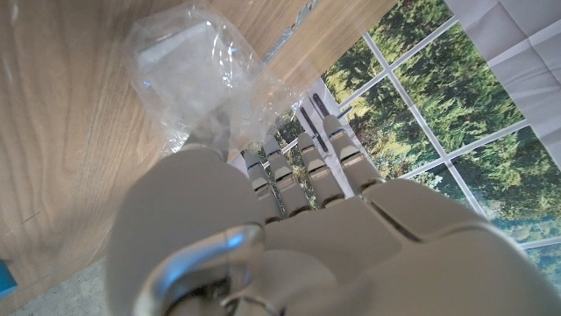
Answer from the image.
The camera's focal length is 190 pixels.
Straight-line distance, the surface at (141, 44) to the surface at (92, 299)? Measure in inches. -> Around 32.9 inches
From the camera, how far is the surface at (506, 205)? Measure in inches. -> Around 14.2 inches
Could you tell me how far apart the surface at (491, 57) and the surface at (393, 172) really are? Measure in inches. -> Around 9.2 inches
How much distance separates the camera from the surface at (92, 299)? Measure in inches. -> Around 24.1 inches
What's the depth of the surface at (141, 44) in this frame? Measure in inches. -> Around 4.6 inches
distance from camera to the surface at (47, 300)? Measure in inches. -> Around 21.7 inches
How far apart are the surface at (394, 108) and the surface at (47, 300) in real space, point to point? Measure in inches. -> Around 40.0 inches
